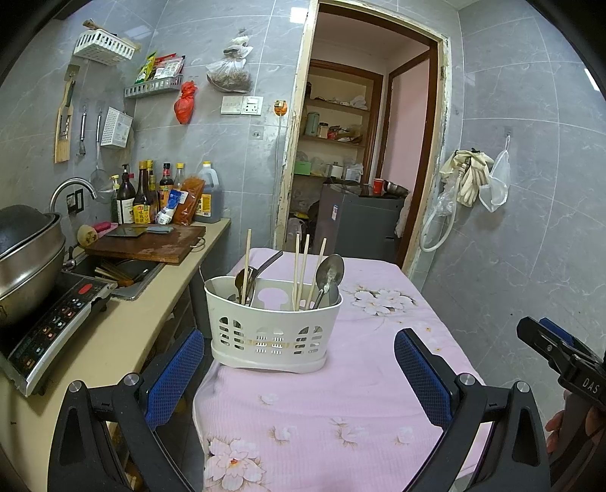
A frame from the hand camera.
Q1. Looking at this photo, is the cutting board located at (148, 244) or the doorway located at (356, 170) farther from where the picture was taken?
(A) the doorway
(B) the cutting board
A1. (A) the doorway

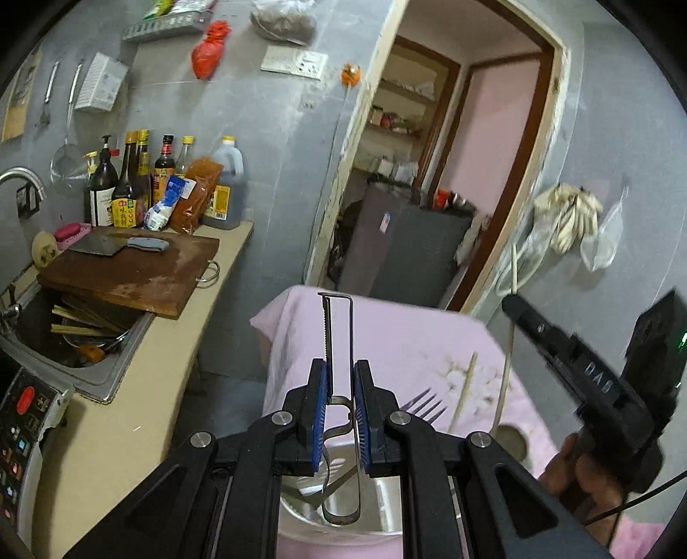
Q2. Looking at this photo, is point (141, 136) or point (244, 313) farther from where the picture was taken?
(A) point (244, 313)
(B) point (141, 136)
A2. (A) point (244, 313)

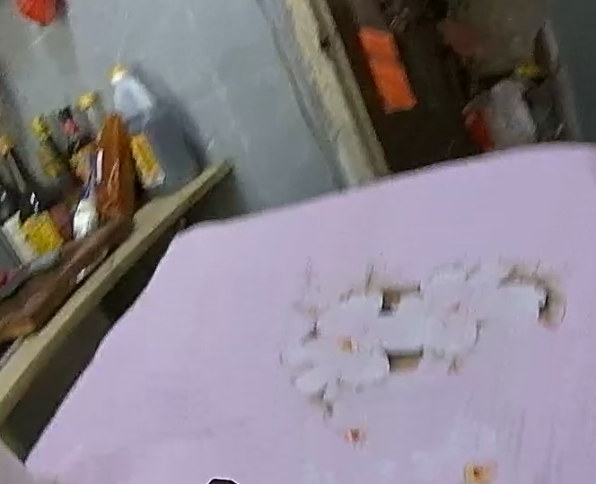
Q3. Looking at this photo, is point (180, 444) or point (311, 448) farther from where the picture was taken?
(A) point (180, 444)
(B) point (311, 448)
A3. (A) point (180, 444)

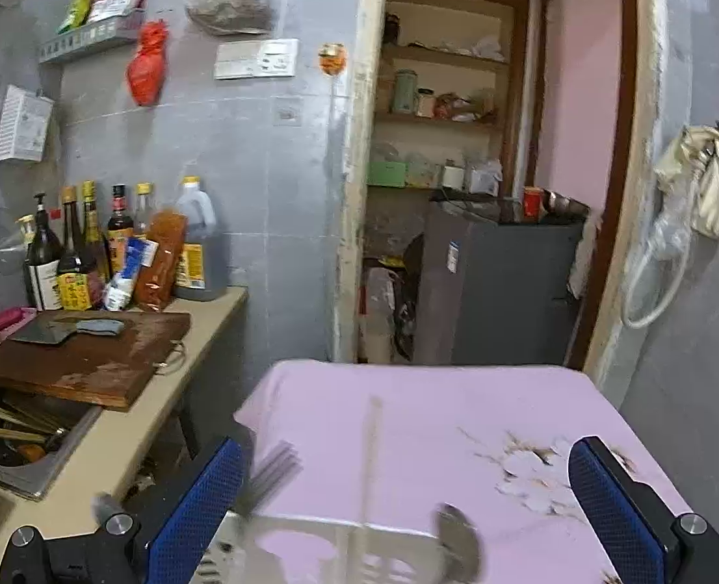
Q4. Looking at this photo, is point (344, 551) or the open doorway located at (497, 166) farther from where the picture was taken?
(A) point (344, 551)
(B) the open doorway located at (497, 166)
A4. (B) the open doorway located at (497, 166)

